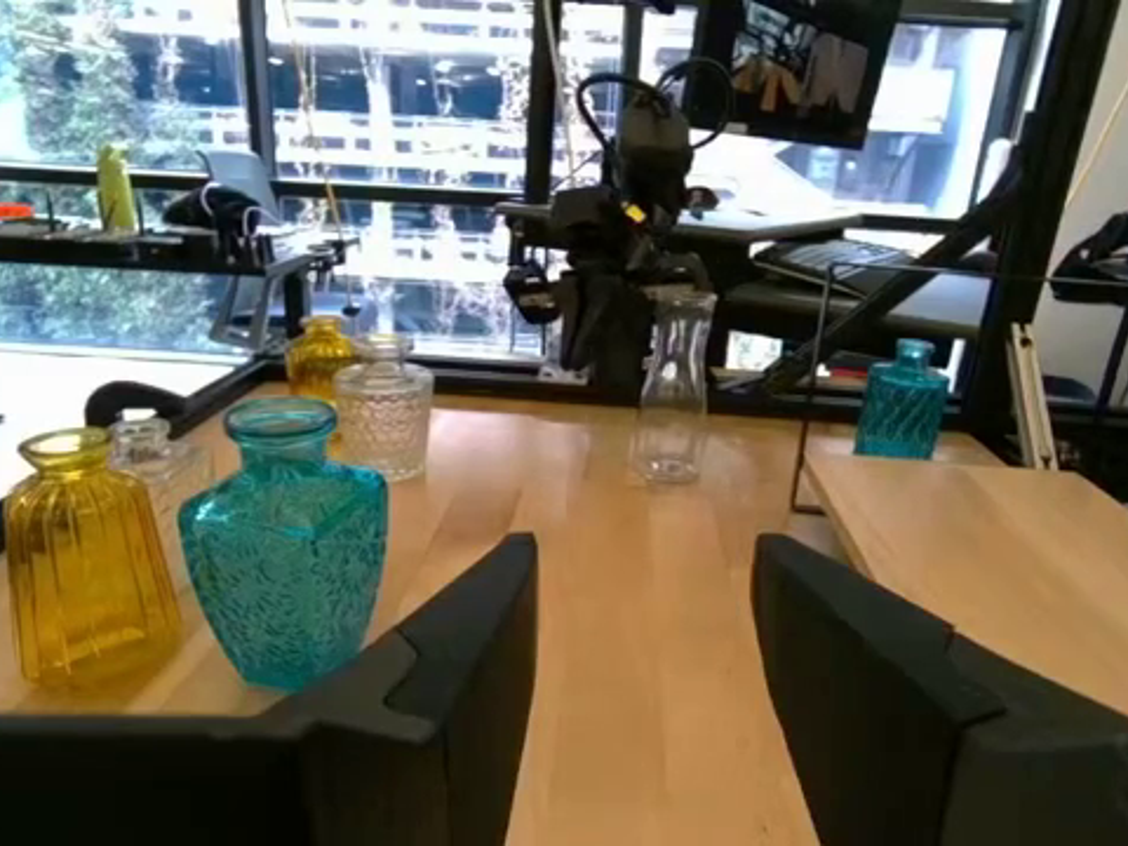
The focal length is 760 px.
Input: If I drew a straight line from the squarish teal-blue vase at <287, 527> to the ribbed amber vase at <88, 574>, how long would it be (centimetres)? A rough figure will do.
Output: 10 centimetres
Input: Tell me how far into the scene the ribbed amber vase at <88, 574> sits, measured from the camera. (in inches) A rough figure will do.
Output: 13 inches
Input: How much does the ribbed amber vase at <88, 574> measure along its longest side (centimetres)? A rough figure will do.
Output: 11 centimetres
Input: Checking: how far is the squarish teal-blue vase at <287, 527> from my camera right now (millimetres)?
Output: 314 millimetres
